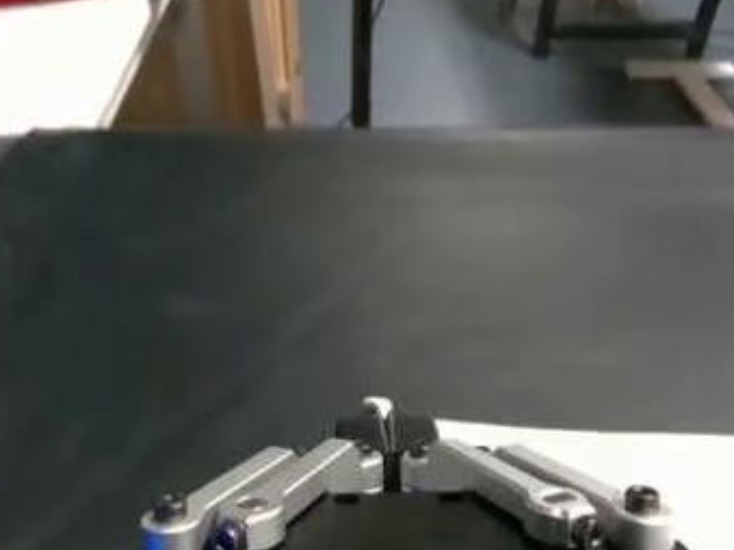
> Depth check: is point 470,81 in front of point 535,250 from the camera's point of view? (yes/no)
no
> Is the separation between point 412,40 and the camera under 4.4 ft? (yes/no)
no
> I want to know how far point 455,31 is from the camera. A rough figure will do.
Around 8 ft.
